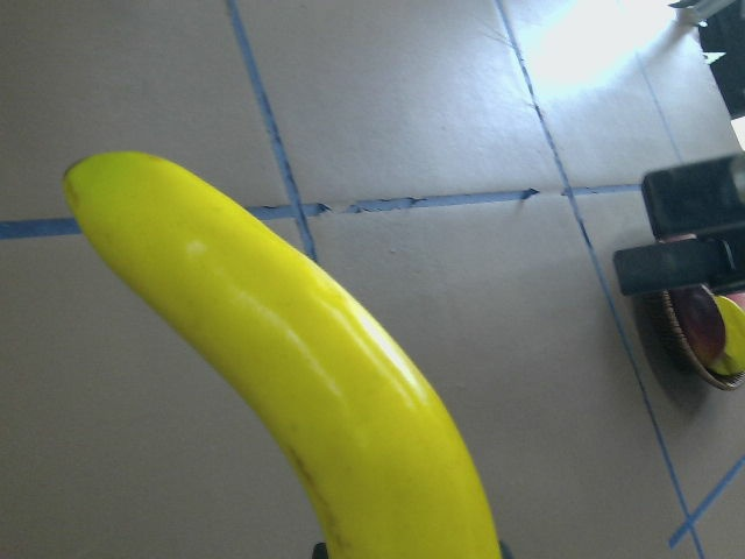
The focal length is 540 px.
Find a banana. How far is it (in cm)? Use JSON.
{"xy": [370, 441], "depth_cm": 11.0}
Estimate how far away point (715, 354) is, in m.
0.66
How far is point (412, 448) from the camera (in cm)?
11.1
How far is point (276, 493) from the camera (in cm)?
33.6
